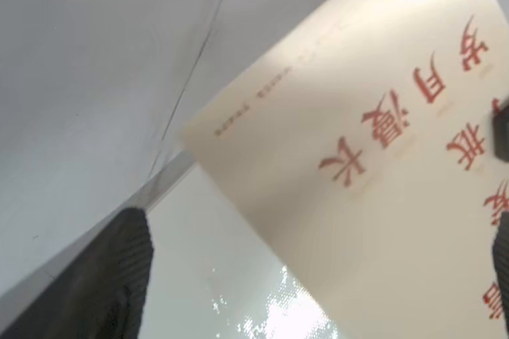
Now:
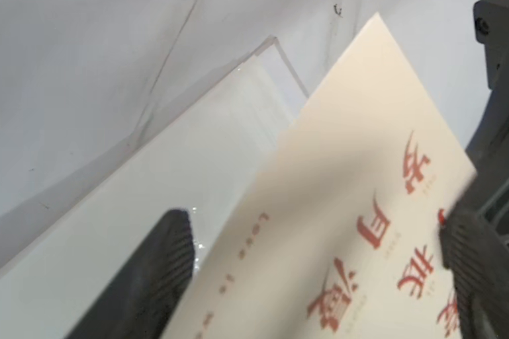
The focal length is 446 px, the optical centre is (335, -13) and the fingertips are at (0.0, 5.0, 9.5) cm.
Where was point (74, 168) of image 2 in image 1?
[82, 230]
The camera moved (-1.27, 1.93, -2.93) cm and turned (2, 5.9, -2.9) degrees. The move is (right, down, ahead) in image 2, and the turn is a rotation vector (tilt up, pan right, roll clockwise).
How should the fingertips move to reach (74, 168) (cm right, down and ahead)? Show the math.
Same point in image 1: (82, 230)
Lens distortion: small
Corrected for the turn = (82, 230) rotated by (-2, -5.9, 2.9) degrees = (-3, 253)
Shift in y = 253 - 168 = 85 px
Pixels from centre = 253 - (-13) = 266 px
Depth = (focal length * move down - pixels from centre * move ahead) / shift = (446 * 1.93 - 266 * (-2.93)) / 85 = (860.78 - (-779.38)) / 85 = 1640.16 / 85 = 19.3 cm
Right of the camera ≈ -11.3 cm
Down from the camera ≈ 7.3 cm
Offset = (right, down, depth) - fingertips = (-11.3, 7.3, 19.3) - (0.0, 5.0, 9.5) = (-11.3, 2.3, 9.8) cm
Between the fingers? no
